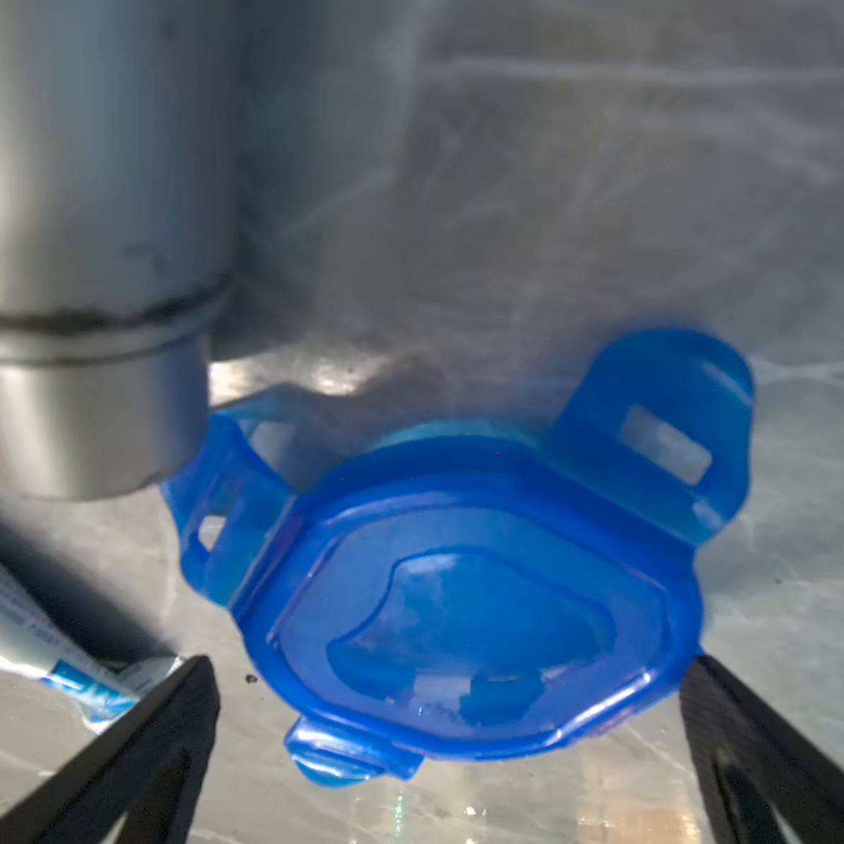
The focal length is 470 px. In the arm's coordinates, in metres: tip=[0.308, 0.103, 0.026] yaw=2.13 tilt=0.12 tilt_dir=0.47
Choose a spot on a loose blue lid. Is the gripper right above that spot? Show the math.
Loose blue lid: pixel (468, 622)
Where the gripper would land: (451, 662)
Error right in the image ≈ 0.003 m
Error up in the image ≈ 0.012 m
Image right, in the arm's axes = (cos(yaw), sin(yaw)) = (cos(2.13), sin(2.13)) = (-0.531, 0.848)
Image up, in the arm's axes = (-sin(yaw), cos(yaw)) = (-0.848, -0.531)
Move = error right × image right + error up × image up = 0.003 × (-0.531, 0.848) + 0.012 × (-0.848, -0.531) = (-0.012, -0.004) m
Goal = tip + move = (0.308, 0.103) + (-0.012, -0.004) = (0.296, 0.099) m
Length of the move = √((-0.012)² + (-0.004)²) = 0.013 m
Lined up (within 0.02 m)? 0.013 < 0.02, so yes
